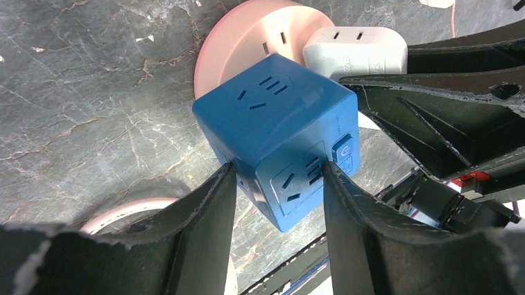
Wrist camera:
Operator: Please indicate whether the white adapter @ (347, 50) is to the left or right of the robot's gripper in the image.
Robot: Right.
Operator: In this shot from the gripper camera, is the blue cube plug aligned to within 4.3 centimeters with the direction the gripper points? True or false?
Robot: True.
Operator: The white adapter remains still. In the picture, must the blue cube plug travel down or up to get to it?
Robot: Up.
